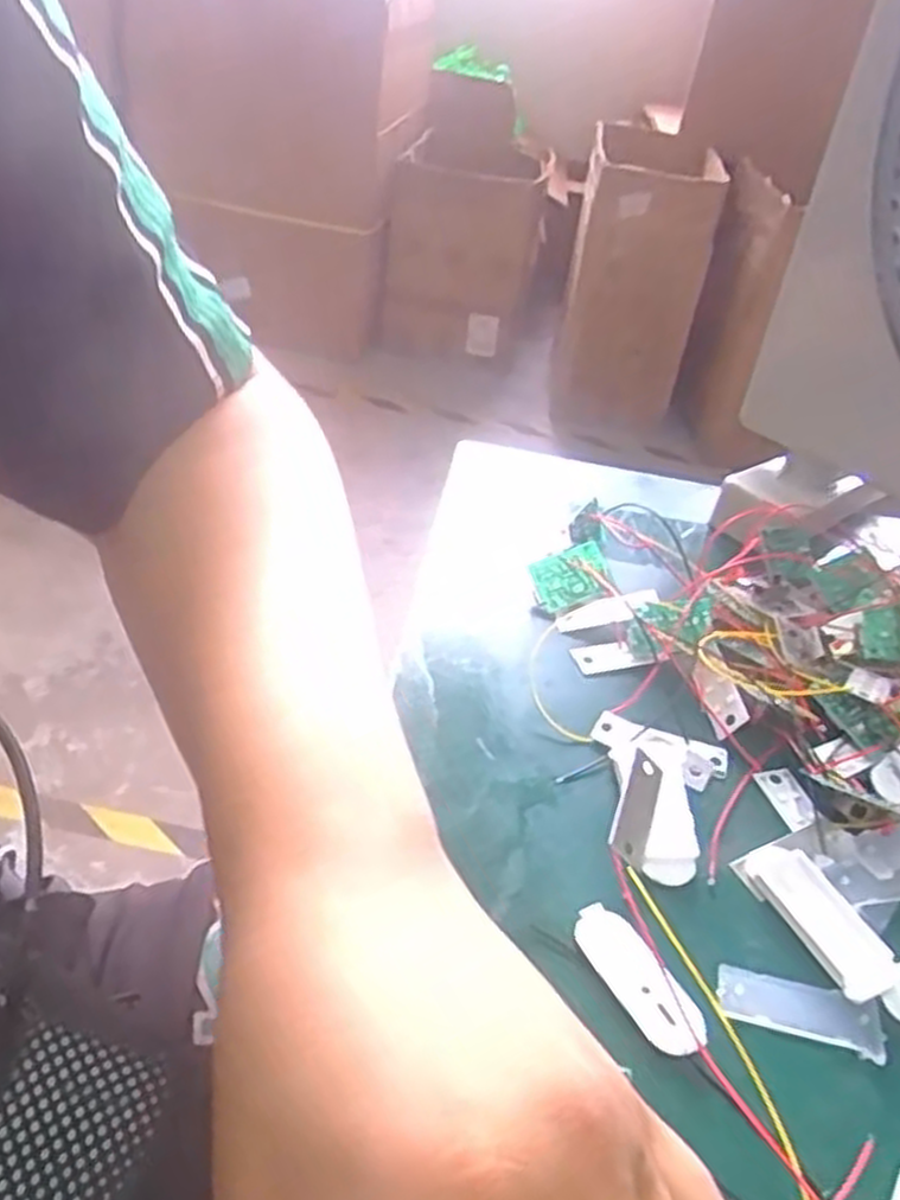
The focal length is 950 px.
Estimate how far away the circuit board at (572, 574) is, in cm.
43.7
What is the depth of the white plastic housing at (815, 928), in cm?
31.0
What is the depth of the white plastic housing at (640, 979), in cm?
28.7
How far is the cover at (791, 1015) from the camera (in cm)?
28.6
